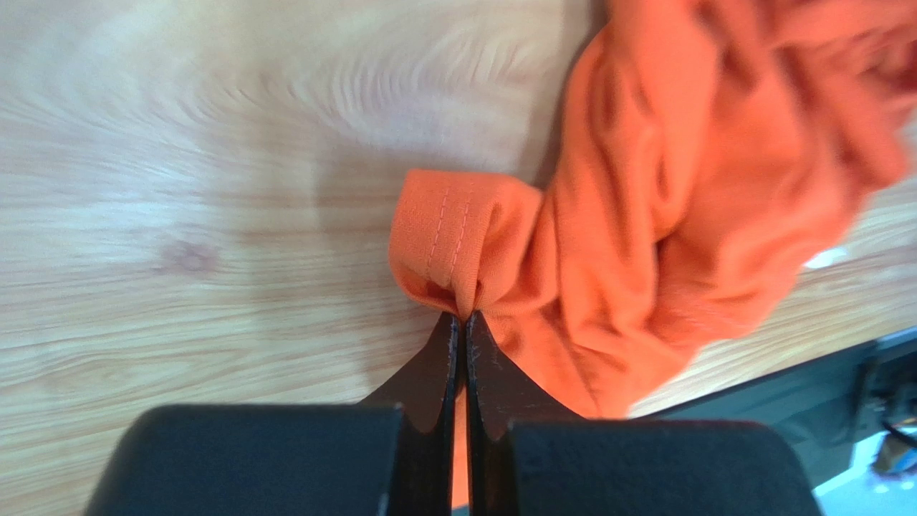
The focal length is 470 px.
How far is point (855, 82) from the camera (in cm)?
17.8
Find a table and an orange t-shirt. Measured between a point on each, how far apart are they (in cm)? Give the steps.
Table: at (215, 161), depth ≈ 13.9 cm
Orange t-shirt: at (668, 215), depth ≈ 17.5 cm
Offset in the image plane ≈ 15.2 cm
Depth offset = 17.5 − 13.9 = 3.6 cm
Distance = √(offset in the image plane² + depth offset²) = √(15.2² + 3.6²) = 15.6 cm
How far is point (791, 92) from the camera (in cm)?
17.4
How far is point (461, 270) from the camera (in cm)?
13.9
